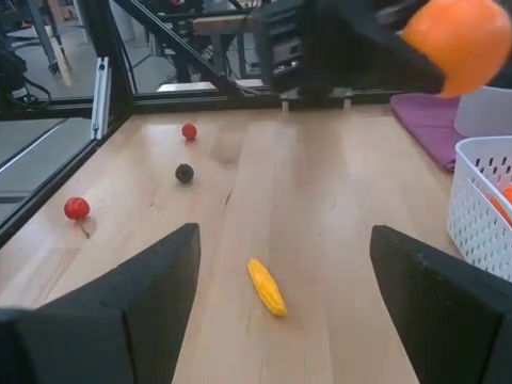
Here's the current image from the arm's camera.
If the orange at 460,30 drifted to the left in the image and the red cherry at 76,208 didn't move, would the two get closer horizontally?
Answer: Yes.
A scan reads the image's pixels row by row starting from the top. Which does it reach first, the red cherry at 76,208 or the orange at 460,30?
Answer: The orange.
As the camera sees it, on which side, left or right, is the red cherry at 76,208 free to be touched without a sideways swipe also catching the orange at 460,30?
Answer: Left.
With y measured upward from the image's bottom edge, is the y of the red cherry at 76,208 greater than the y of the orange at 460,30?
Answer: No.
